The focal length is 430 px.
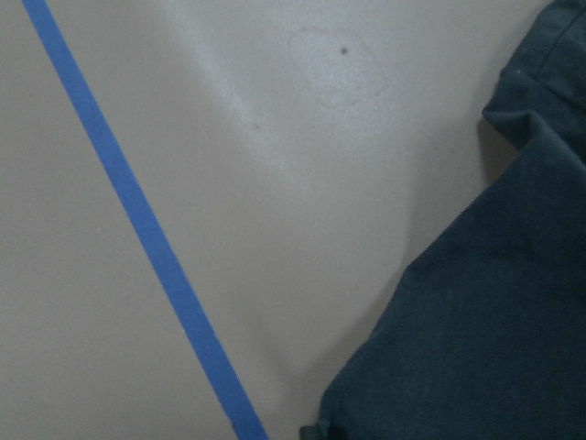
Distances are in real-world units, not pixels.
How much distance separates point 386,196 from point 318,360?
0.251ft

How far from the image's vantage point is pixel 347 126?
0.199 meters

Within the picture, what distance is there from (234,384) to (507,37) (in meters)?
0.216

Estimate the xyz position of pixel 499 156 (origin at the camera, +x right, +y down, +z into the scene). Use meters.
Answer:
(0.097, -0.031, 0.200)

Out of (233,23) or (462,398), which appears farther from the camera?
(233,23)

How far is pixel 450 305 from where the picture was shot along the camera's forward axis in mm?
173

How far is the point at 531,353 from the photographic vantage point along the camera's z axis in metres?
0.170

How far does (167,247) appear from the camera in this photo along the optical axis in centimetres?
17.7

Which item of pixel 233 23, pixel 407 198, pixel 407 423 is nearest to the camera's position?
pixel 407 423

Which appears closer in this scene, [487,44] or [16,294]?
[16,294]

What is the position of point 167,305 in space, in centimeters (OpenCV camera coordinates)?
(-5.1, 3.3, 17.1)

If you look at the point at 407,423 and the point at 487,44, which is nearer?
the point at 407,423

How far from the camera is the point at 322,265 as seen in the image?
17.9 centimetres

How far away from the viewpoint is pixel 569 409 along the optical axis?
6.51 inches

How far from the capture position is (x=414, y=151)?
19.8cm

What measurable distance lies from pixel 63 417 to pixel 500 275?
0.180m

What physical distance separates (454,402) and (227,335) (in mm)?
91

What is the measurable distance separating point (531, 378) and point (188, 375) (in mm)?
135

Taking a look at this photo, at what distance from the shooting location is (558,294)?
0.177m

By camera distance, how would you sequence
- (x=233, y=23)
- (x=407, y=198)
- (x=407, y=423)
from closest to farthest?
(x=407, y=423) → (x=407, y=198) → (x=233, y=23)

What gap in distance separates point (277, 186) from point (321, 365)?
0.253ft

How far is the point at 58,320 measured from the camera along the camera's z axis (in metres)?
0.166

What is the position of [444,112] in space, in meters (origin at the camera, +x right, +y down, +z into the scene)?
(0.073, -0.053, 0.205)
